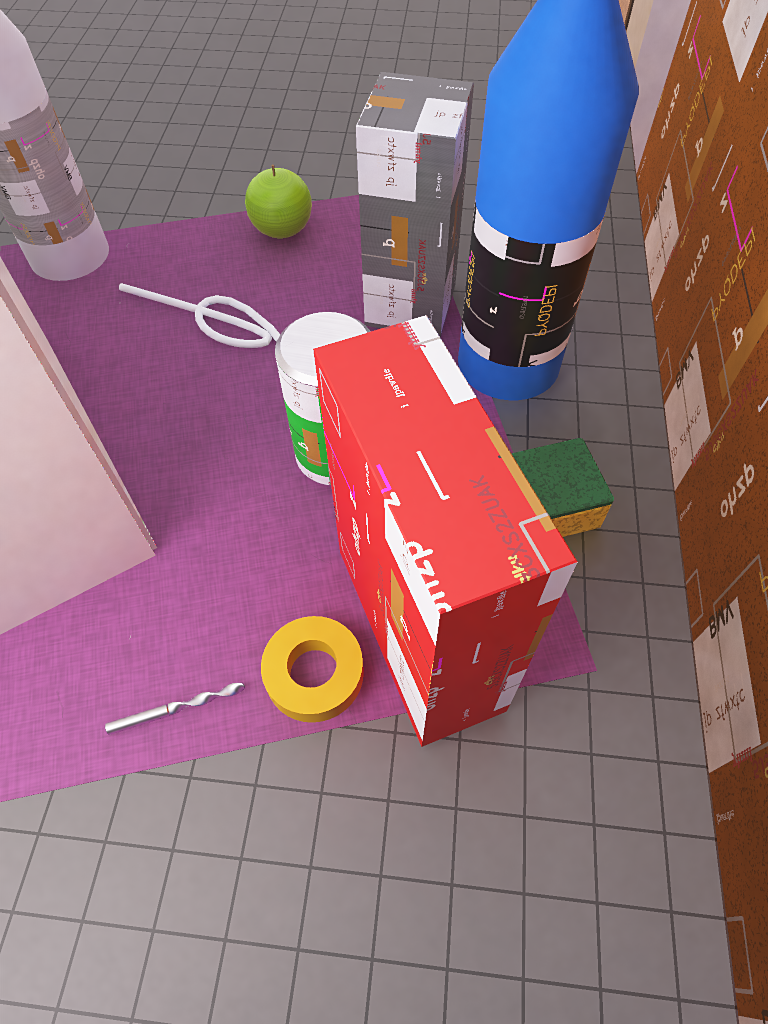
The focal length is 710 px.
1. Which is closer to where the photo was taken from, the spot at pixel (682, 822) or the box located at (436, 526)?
The box located at (436, 526).
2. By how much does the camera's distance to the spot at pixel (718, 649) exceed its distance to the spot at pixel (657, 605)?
239 mm.
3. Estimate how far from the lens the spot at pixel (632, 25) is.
1552 mm.
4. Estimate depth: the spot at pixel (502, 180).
442 mm.
